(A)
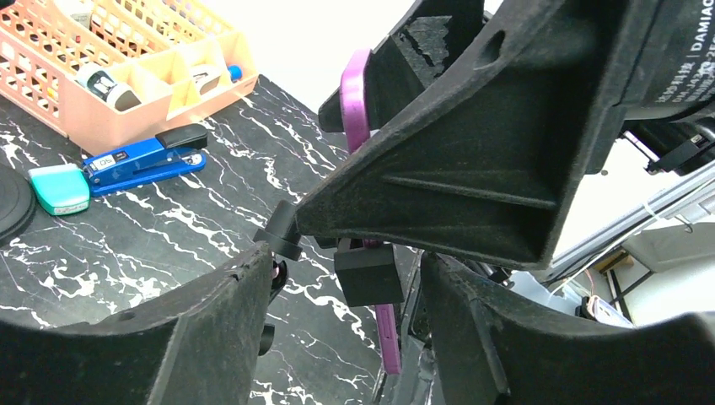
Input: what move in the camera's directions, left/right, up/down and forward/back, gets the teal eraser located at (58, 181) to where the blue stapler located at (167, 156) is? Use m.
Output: 0.077 to the right, then 0.036 up, then 0.075 forward
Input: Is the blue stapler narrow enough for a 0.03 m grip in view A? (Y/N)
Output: N
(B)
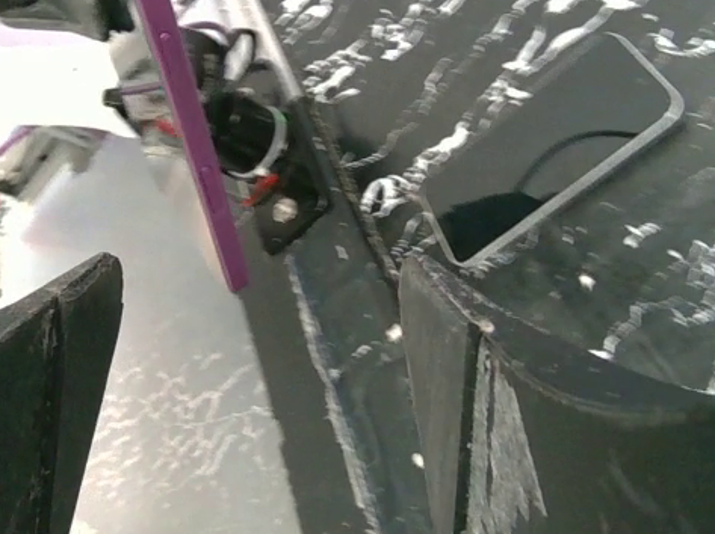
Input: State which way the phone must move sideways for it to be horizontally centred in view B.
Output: left
